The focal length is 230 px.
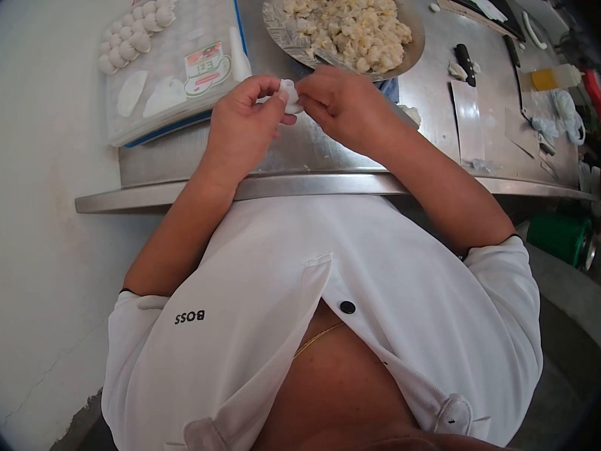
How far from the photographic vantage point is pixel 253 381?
0.10m

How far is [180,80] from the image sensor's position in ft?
0.94

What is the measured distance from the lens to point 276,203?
0.26 metres

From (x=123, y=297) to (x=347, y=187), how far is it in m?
0.33

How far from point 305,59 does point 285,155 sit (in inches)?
7.15

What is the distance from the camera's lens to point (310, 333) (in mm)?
152

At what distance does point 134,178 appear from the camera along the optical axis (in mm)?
418

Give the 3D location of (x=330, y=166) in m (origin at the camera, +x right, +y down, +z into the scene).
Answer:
(0.057, -0.110, 0.424)

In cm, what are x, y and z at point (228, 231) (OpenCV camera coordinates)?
(-8.2, 0.7, 25.4)

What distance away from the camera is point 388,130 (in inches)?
8.06

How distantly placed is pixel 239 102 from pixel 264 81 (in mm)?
42

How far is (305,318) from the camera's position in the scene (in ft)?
0.45

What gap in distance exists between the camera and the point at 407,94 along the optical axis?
384mm

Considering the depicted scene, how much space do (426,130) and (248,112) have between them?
15.19 inches

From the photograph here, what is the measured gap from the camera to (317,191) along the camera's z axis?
0.28 m

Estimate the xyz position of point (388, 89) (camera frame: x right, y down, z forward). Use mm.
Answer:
(178, -260, 370)
